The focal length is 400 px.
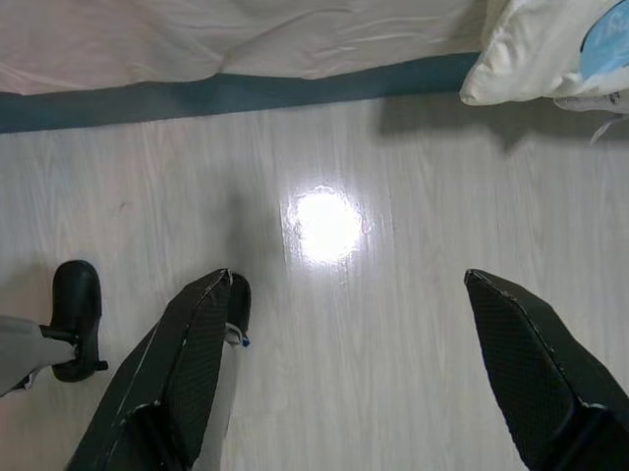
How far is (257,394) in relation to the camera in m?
0.681

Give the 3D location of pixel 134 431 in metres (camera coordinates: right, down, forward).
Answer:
(-0.029, 0.033, 0.065)

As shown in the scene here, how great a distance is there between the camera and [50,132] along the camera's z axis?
645 millimetres

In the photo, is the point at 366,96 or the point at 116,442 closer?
the point at 116,442

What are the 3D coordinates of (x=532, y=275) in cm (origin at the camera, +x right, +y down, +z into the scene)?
(38.3, 7.9, 69.9)

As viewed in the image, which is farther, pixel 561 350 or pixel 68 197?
pixel 68 197

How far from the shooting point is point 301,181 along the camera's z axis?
67.1 cm

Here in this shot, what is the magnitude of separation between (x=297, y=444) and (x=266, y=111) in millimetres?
568

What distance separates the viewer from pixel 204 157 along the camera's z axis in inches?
25.77

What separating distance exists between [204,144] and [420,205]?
375mm

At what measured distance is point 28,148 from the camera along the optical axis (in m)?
0.638

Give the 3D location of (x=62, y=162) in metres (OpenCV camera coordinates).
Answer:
(-0.408, -0.111, 0.646)

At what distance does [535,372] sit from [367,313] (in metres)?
0.619

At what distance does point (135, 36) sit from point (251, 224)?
0.342 meters

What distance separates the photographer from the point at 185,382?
0.076 meters

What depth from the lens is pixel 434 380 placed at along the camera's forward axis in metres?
0.696

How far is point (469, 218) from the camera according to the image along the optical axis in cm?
69.0

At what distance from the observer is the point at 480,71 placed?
359mm

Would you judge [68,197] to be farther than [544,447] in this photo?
Yes

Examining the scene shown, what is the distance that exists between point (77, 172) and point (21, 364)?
0.325m

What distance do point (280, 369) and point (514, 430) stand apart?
635 millimetres
